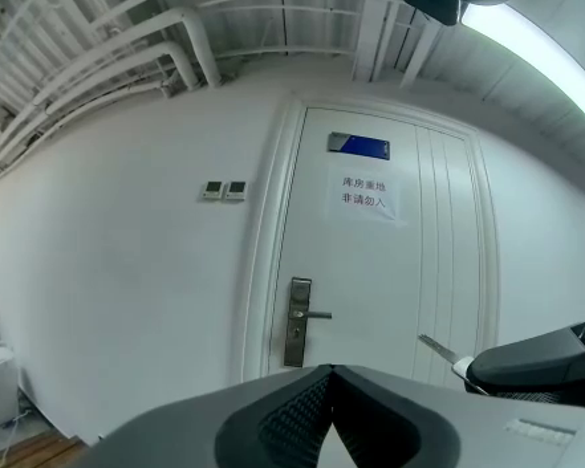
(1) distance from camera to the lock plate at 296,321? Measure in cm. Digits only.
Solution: 67.0
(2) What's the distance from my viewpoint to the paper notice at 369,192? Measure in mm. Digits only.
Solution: 800
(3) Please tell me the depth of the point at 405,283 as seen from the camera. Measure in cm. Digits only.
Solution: 67.0
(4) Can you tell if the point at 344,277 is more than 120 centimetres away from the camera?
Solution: no
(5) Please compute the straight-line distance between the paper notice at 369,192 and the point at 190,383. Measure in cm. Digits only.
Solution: 107.1
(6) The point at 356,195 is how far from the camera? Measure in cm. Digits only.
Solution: 80.2
